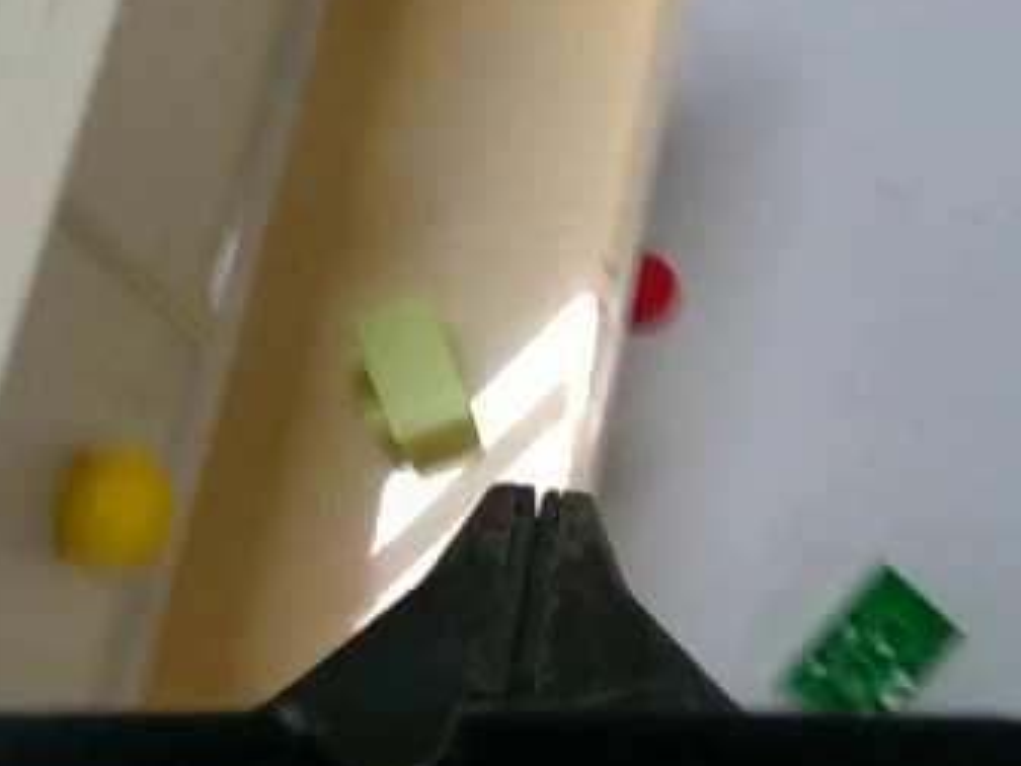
A pointer held at the yellow knob near (110, 506) should indicate the red knob near (657, 287). Which way in the image does it aim horizontally, right or left?
Right.
After turning the image 90 degrees counterclockwise, is the red knob near (657, 287) below or above the yellow knob near (110, 506)?
Above.
For which would a laser rangefinder at the camera measure a shorter light flight time: the yellow knob near (110, 506) or the red knob near (657, 287)?
The yellow knob.
